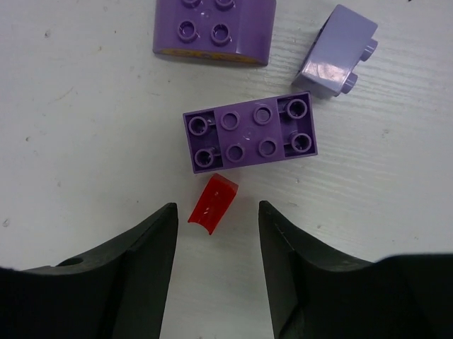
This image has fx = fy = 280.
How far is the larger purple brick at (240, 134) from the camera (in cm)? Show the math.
True size ≈ 6.3 cm
Opposite edges: (188, 143), (312, 123)
Size in the image = √((312 - 188)² + (143 - 123)²) = 126 px
Depth = focal length · true size / size in the image = 280 · 6.3 / 126 = 14.0 cm
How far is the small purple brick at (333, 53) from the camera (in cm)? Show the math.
True size ≈ 2.0 cm
Opposite edges: (314, 43), (355, 65)
Size in the image = √((355 - 314)² + (65 - 43)²) = 47 px
Depth = focal length · true size / size in the image = 280 · 2.0 / 47 = 11.9 cm
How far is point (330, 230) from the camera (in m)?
0.16
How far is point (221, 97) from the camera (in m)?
0.15
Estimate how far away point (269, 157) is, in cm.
13.6
